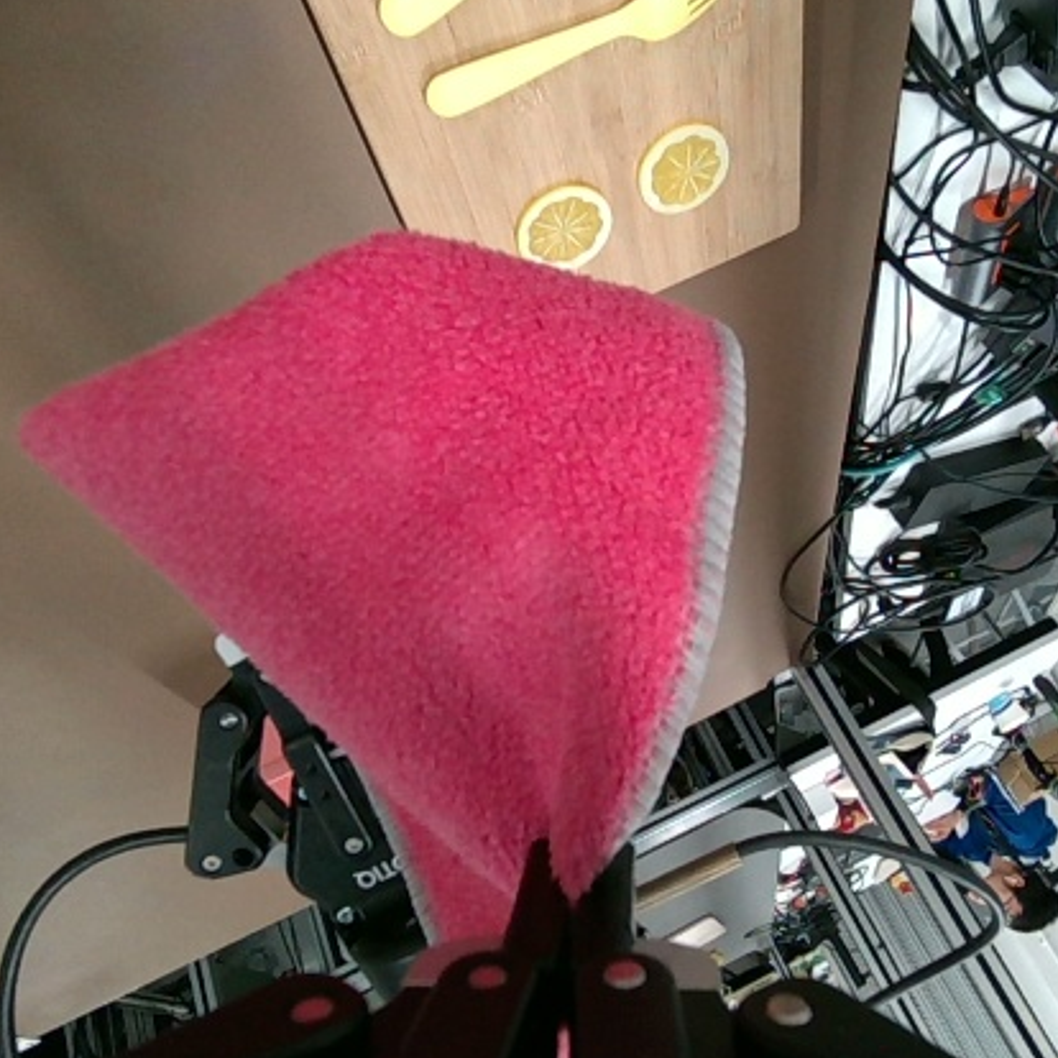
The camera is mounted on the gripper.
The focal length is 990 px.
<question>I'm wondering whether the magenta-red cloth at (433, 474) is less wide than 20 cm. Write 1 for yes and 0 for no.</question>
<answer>1</answer>
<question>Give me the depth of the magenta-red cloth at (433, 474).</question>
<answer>19.1 cm</answer>
